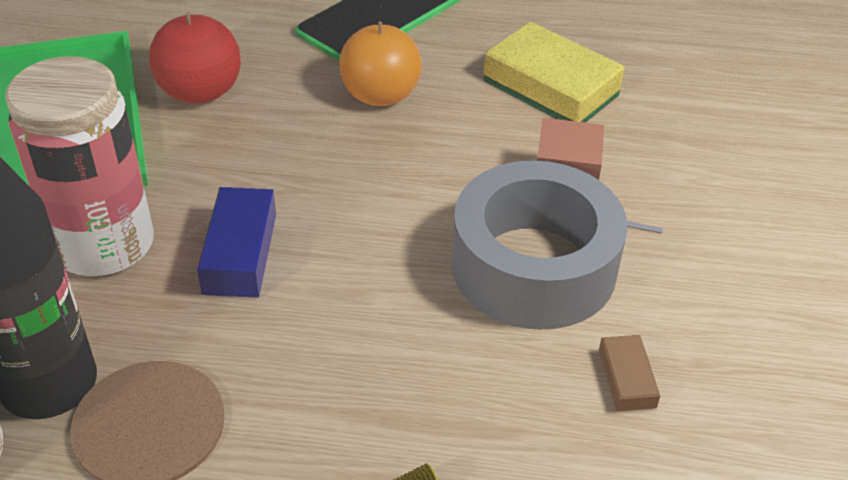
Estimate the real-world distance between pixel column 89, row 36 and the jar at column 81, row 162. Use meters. 0.297
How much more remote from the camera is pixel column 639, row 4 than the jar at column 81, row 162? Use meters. 0.334
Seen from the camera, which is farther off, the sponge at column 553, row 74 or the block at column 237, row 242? sponge
